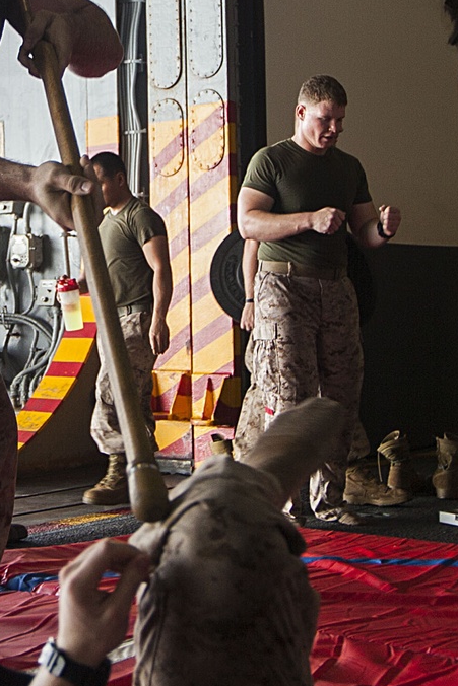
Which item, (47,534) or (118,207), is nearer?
(47,534)

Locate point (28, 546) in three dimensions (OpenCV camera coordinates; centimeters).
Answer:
(-72, 73, 403)

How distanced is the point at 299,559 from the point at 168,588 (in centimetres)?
17

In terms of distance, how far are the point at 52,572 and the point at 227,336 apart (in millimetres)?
2312

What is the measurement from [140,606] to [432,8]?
6695mm

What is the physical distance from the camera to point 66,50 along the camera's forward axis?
7.49 ft

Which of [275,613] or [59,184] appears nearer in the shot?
[275,613]

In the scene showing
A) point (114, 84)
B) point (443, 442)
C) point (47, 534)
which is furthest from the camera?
point (114, 84)

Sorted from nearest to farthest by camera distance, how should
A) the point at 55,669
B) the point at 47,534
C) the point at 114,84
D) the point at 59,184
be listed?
1. the point at 55,669
2. the point at 59,184
3. the point at 47,534
4. the point at 114,84

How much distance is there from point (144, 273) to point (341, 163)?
135 cm

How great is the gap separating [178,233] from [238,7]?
3.72 feet

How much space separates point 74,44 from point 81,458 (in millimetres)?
4283

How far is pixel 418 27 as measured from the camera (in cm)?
718

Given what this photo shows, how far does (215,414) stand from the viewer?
5662mm

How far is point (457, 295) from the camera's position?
24.1 feet

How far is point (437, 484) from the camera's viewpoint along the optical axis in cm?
514

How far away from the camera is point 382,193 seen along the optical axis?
6706mm

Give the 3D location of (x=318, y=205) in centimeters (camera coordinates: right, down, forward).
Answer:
(35, -53, 455)

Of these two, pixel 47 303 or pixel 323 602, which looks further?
pixel 47 303

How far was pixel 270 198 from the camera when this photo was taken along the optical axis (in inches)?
179

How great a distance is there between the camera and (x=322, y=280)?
15.0 feet

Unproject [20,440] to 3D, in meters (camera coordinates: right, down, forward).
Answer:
(-1.10, 0.52, 6.00)

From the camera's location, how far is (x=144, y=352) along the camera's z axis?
18.6 ft
